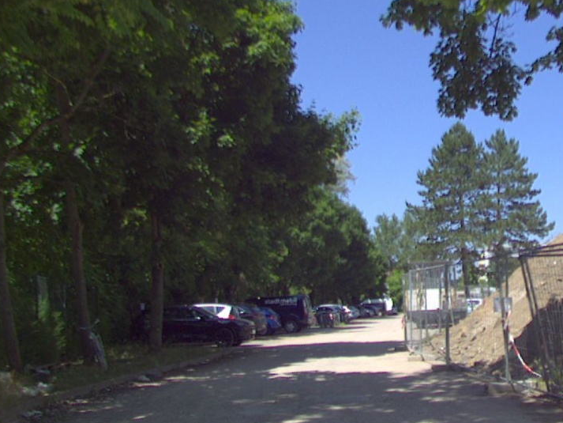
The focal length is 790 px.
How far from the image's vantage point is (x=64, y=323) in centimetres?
2047

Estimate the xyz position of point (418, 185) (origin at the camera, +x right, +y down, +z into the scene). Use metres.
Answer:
(13.06, -2.51, 75.04)

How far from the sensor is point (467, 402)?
10302 mm

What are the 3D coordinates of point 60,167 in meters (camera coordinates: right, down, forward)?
(-4.82, -0.89, 18.84)

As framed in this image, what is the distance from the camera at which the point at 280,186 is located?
72.5 feet

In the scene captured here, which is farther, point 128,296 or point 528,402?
point 128,296

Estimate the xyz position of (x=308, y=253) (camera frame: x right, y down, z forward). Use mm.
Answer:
(2050, 2931, 57648)

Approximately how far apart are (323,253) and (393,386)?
46132 millimetres

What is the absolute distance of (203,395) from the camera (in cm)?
1269

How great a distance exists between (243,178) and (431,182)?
5524 centimetres

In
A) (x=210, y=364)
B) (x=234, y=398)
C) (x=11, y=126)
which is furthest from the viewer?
(x=210, y=364)

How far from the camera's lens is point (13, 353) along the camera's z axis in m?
12.5

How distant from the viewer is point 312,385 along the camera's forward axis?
1346cm

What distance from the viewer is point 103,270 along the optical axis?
1150 inches

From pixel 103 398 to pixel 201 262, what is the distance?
22716 mm

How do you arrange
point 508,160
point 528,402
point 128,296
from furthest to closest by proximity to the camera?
point 508,160 > point 128,296 > point 528,402

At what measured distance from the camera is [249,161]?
2134cm

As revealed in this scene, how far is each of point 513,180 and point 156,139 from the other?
184 feet

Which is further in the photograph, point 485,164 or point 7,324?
point 485,164

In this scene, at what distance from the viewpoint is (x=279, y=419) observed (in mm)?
9620

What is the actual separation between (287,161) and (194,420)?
11472 millimetres

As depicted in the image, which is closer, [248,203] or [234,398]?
[234,398]

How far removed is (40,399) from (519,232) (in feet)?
194
